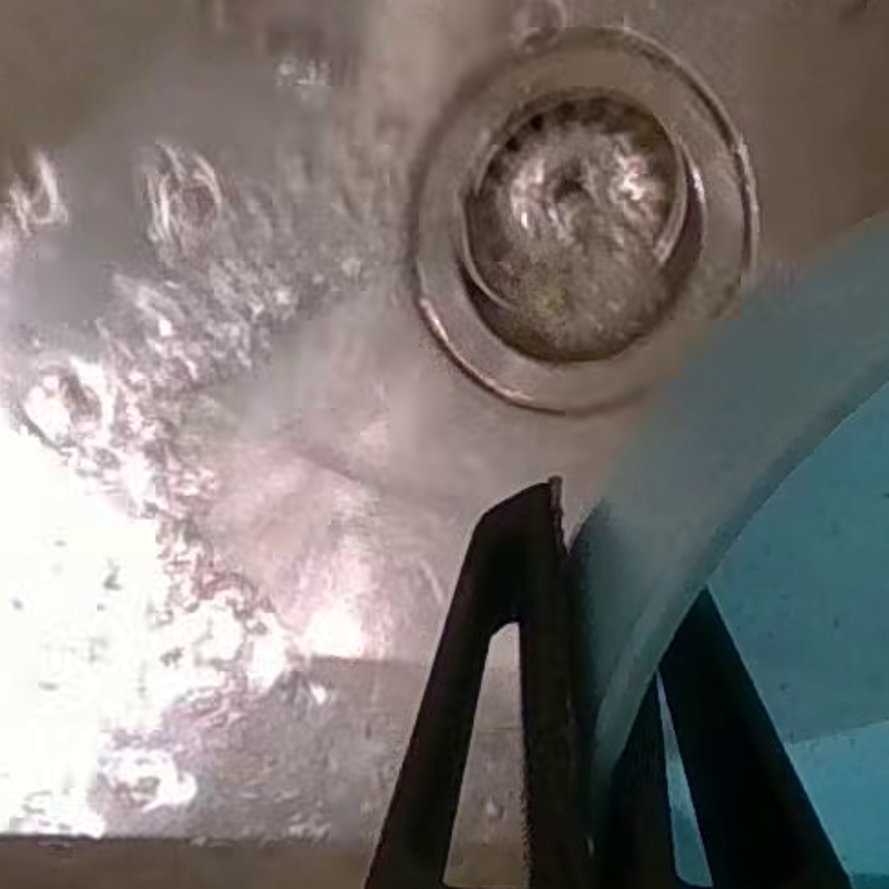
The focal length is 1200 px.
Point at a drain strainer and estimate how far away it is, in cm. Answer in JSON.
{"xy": [582, 196], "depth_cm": 39.7}
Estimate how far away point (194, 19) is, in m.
0.342
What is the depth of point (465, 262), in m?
0.392
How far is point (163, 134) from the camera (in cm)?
35.0
